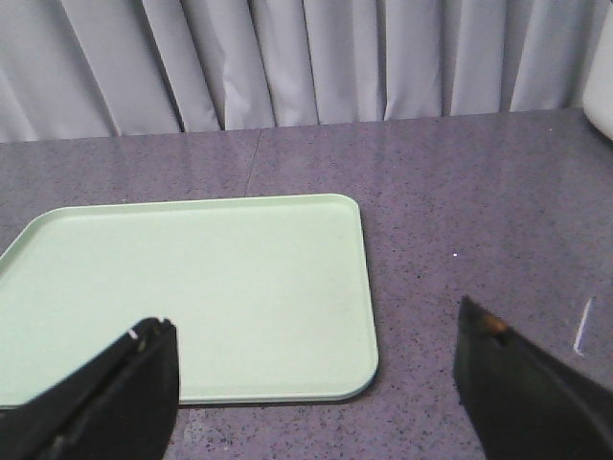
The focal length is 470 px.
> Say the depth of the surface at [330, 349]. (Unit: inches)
14.9 inches from the camera.
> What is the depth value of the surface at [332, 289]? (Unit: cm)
The depth is 43.3 centimeters.
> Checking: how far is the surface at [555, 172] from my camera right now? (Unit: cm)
Looks like 57.8 centimeters.
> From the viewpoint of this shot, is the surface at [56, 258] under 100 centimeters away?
yes
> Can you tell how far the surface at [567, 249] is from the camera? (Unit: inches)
Roughly 18.1 inches from the viewpoint.
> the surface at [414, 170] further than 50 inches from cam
no
